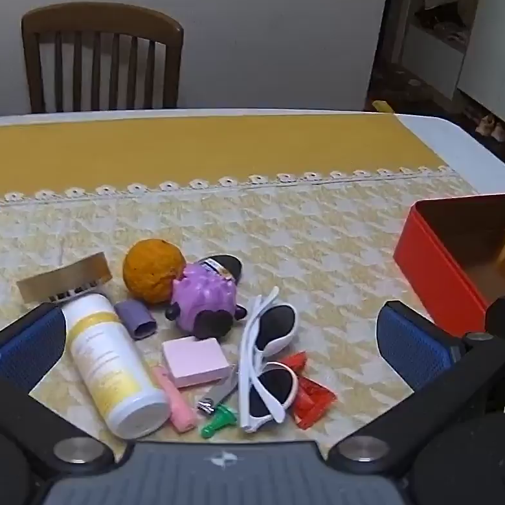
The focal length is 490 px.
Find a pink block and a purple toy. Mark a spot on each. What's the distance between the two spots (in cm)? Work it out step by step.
Pink block: at (192, 363), depth ≈ 33.9 cm
Purple toy: at (202, 307), depth ≈ 35.8 cm
Difference across the image ≈ 3.9 cm
Depth difference = 35.8 - 33.9 = 1.9 cm
Straight-line distance = √(difference across the image² + depth difference²) = √(3.9² + 1.9²) = 4.3 cm
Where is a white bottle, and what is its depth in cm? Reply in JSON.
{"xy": [131, 401], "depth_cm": 27.7}
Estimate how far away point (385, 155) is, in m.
0.657
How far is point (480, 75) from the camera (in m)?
2.442
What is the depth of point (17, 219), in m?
0.476
